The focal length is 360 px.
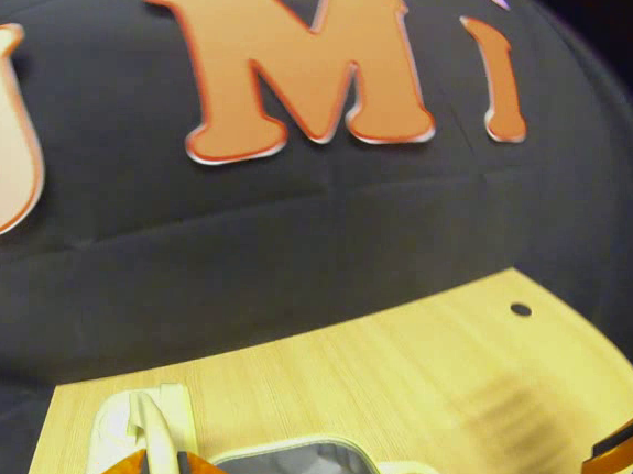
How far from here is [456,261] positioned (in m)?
0.695

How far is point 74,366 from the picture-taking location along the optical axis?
471 mm

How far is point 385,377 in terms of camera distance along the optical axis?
0.593m

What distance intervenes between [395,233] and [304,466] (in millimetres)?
439

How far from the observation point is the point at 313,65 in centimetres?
40.8

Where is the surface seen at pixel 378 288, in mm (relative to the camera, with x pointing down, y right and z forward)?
(104, 121, 665)

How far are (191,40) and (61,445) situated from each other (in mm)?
717

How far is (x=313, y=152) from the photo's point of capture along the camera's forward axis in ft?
1.541

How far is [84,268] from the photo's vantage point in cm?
40.2

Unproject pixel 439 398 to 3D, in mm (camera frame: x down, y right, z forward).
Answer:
(287, 243, 538)

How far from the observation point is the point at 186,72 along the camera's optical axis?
0.348 m

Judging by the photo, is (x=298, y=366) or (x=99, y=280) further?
(x=298, y=366)

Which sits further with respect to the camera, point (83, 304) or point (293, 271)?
point (293, 271)

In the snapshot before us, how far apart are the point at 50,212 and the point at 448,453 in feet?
2.243

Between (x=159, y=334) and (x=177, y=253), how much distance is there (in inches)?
7.18

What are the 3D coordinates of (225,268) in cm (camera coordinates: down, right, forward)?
(5.3, -13.4, 50.4)

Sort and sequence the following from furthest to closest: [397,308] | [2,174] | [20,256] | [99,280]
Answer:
[397,308], [99,280], [20,256], [2,174]

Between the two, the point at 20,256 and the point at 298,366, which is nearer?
the point at 20,256

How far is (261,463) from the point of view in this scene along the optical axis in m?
0.360

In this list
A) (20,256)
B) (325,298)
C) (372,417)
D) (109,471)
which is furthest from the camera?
(325,298)

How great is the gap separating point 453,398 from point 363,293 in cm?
27.6

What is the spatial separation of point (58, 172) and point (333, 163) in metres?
0.355

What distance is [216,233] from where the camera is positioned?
468 mm
